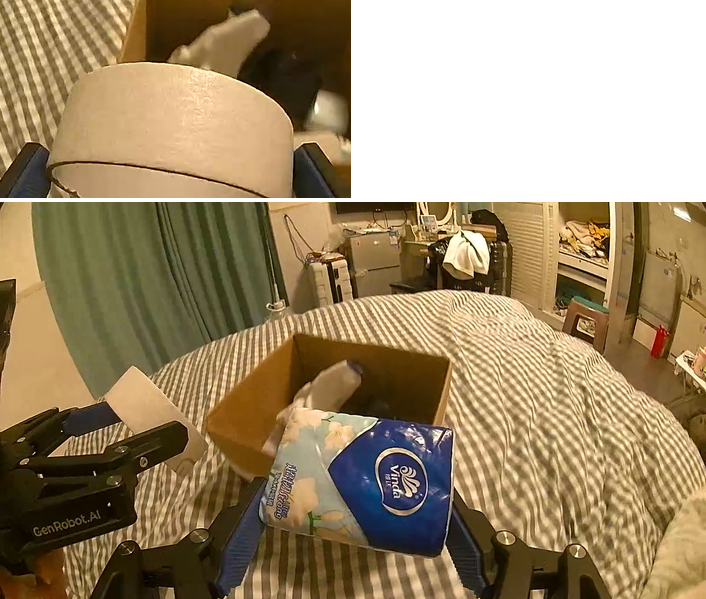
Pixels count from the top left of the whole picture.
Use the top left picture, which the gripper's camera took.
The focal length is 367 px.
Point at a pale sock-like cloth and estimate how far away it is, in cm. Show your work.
Position in the image: (227, 40)
Opposite edges: (208, 27), (238, 73)
Apparent size = sqrt((238 - 208)**2 + (73 - 27)**2) = 55 px
True size ~ 4.8 cm
Depth = focal length * true size / apparent size = 367 * 4.8 / 55 = 32.0 cm
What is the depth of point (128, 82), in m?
0.10
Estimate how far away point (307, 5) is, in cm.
33.7
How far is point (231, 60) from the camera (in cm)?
31.4
